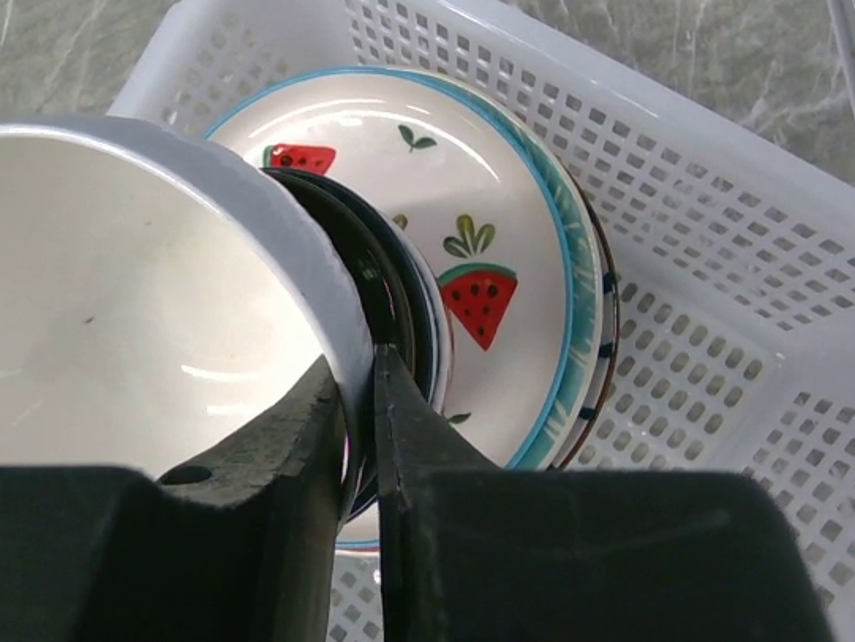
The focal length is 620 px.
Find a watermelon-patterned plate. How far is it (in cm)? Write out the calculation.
Pixel: (441, 166)
Edges: (310, 74), (563, 372)
Apparent size = sqrt((563 - 310)^2 + (372 - 74)^2) = 391 px
Actual size ≈ 16.7 cm
Depth = focal length * actual size / apparent size = 620 * 16.7 / 391 = 26.5 cm
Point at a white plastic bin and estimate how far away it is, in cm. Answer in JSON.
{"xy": [746, 250], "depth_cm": 24.8}
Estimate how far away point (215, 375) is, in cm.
18.5
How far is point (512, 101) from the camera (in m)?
0.27
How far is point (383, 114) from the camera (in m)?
0.27
